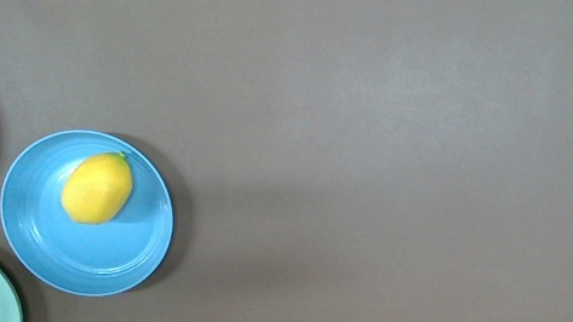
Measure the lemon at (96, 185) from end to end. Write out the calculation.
True span: about 7.6 cm
Edges: (96, 155), (96, 223)
Apparent span = 223 - 155 = 68 px
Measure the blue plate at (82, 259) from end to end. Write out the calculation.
True span: about 19.6 cm
Edges: (1, 213), (172, 213)
Apparent span = 172 - 1 = 171 px
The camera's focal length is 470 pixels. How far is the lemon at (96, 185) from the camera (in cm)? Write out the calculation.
Depth = focal length * true span / apparent span = 470 * 7.6 / 68 = 52.5 cm
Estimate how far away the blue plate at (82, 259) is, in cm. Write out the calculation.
Depth = focal length * true span / apparent span = 470 * 19.6 / 171 = 53.9 cm
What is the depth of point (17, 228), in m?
0.553
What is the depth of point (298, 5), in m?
0.549
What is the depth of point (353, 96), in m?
0.568
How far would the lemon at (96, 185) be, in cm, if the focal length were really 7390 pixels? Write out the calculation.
Depth = focal length * true span / apparent span = 7390 * 7.6 / 68 = 825.9 cm
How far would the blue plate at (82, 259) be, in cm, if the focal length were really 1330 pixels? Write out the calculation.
Depth = focal length * true span / apparent span = 1330 * 19.6 / 171 = 152.4 cm
